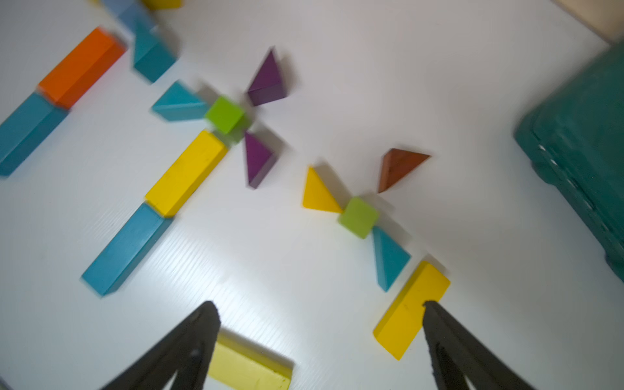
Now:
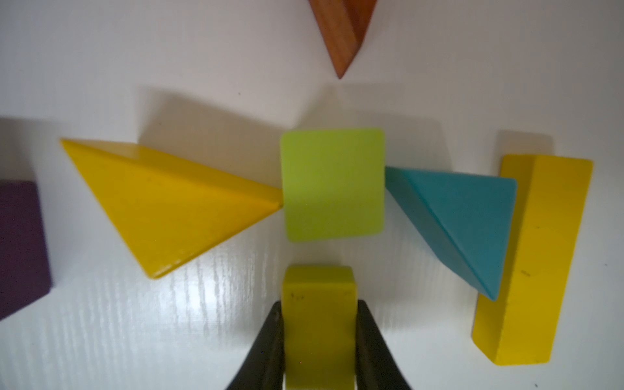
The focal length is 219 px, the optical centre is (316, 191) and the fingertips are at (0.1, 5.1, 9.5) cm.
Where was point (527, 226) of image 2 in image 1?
[414, 288]
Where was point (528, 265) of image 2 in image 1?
[408, 304]
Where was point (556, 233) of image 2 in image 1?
[424, 300]
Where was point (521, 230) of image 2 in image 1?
[411, 288]
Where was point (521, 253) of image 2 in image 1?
[406, 297]
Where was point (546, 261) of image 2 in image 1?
[415, 309]
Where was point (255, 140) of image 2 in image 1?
[341, 192]
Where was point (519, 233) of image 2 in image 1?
[410, 289]
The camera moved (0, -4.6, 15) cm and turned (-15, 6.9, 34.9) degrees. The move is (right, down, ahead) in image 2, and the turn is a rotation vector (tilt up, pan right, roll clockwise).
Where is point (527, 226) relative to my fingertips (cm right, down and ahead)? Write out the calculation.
Same point in image 1: (414, 288)
Lens distortion: small
Corrected for the turn = (414, 288) rotated by (15, -6.9, -34.9) degrees = (400, 168)
Parallax in x = 400 − 527 = -127 px
Pixels from centre = 400 − 316 = 84 px
Depth = (focal length × move right − pixels from centre × move ahead) ÷ parallax = (219 × 0 − 84 × 15) ÷ (-127) = (0 − 1260) ÷ (-127) = -1260 ÷ (-127) = 9.9 cm
Right of the camera = (x − centre x) × depth ÷ focal length = (527 − 316) × 9.9 ÷ 219 = 9.5 cm
Down from the camera = (y − centre y) × depth ÷ focal length = (226 − 191) × 9.9 ÷ 219 = 1.6 cm
From the fingertips = (right, down, depth) − fingertips = (9.5, 1.6, 9.9) − (0.1, 5.1, 9.5) = (9.4, -3.5, 0.4) cm
Would closing now pinch that exact spot? no
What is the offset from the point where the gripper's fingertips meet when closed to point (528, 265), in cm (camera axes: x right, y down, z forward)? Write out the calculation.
Same point in image 1: (408, 304)
Lens distortion: small
Corrected for the turn = (408, 304) rotated by (15, -6.9, -34.9) degrees = (402, 182)
Parallax in x = 402 − 528 = -126 px
Pixels from centre = 402 − 316 = 86 px
Depth = (focal length × move right − pixels from centre × move ahead) ÷ parallax = (219 × 0 − 86 × 15) ÷ (-126) = (0 − 1290) ÷ (-126) = -1290 ÷ (-126) = 10.2 cm
Right of the camera ≈ 9.9 cm
Down from the camera ≈ 3.2 cm
From the fingertips = (right, down, depth) − fingertips = (9.9, 3.2, 10.2) − (0.1, 5.1, 9.5) = (9.8, -1.9, 0.7) cm
Would closing now pinch that exact spot? no
